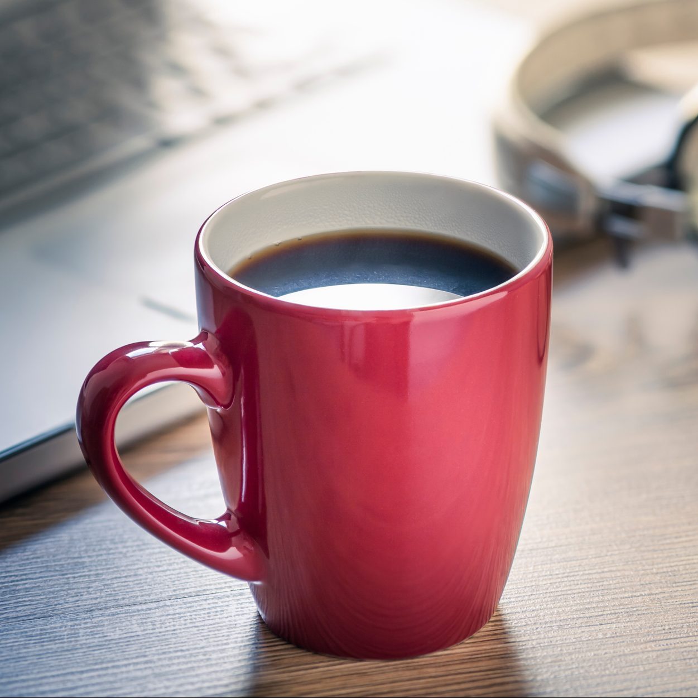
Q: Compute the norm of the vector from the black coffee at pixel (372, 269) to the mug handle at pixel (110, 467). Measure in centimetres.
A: Approx. 8.5 centimetres.
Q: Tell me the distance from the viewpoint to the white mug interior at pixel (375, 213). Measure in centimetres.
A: Approx. 36.0 centimetres.
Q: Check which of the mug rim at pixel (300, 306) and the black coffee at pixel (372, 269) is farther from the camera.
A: The black coffee.
